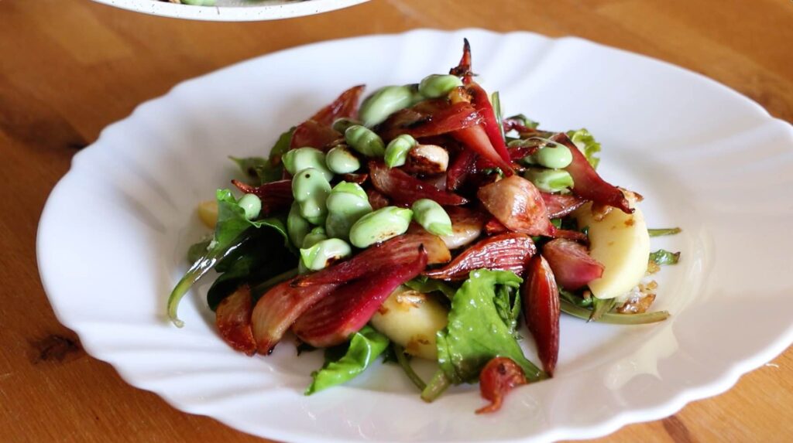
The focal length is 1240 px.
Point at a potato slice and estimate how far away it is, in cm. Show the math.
Location: (617, 248)
Endpoints: (619, 297), (625, 193)
Apparent size = √((625 − 619)² + (297 − 193)²) = 104 px
Actual size ≈ 3.9 cm
Distance = focal length × actual size / apparent size = 1240 × 3.9 / 104 = 46.5 cm
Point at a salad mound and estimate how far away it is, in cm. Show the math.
Location: (425, 238)
Endpoints: (191, 250), (679, 230)
Apparent size = √((679 − 191)² + (250 − 230)²) = 488 px
Actual size ≈ 17.8 cm
Distance = focal length × actual size / apparent size = 1240 × 17.8 / 488 = 45.2 cm
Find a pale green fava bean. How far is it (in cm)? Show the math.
Location: (380, 226)
Endpoints: (350, 238), (412, 212)
Apparent size = √((412 − 350)² + (238 − 212)²) = 67 px
Actual size ≈ 2.4 cm
Distance = focal length × actual size / apparent size = 1240 × 2.4 / 67 = 44.4 cm
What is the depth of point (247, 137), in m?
0.567
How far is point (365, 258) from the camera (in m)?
0.440
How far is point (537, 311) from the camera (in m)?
0.446
